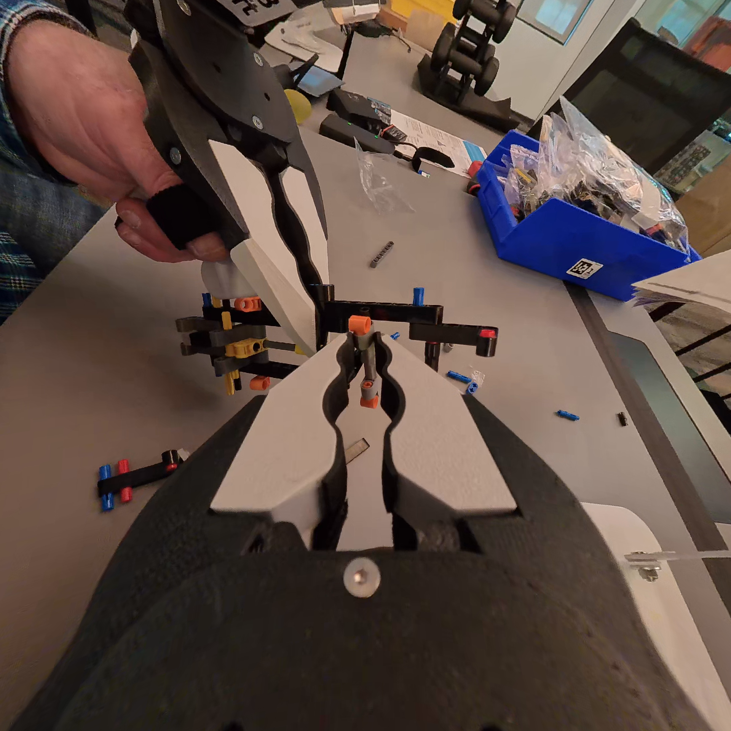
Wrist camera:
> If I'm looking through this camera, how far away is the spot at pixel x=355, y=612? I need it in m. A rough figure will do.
Close to 0.05 m.
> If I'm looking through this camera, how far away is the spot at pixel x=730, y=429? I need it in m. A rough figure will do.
Close to 1.40 m.
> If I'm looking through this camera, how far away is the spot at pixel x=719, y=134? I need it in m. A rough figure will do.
Close to 3.60 m.
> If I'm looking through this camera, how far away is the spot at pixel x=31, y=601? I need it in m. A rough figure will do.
Close to 0.14 m.
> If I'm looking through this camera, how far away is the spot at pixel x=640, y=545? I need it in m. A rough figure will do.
Close to 0.26 m.
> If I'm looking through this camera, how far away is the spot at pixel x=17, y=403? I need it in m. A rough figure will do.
Close to 0.18 m.
